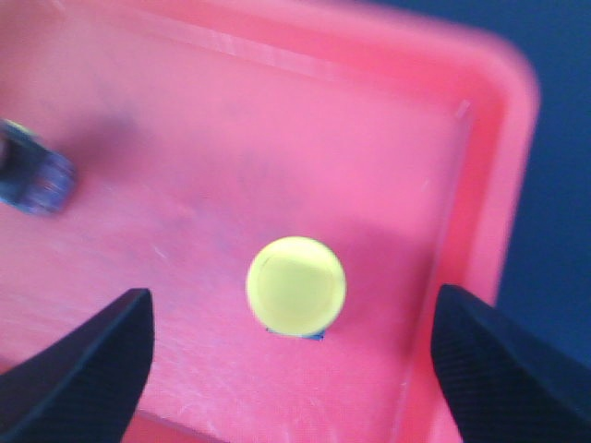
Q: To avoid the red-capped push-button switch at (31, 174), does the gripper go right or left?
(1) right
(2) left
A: 1
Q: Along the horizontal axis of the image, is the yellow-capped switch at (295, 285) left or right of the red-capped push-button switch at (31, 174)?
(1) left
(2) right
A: 2
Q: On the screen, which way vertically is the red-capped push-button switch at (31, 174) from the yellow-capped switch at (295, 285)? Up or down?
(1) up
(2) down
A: 1
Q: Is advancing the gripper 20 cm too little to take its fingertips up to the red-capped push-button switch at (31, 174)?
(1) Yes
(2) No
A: 2
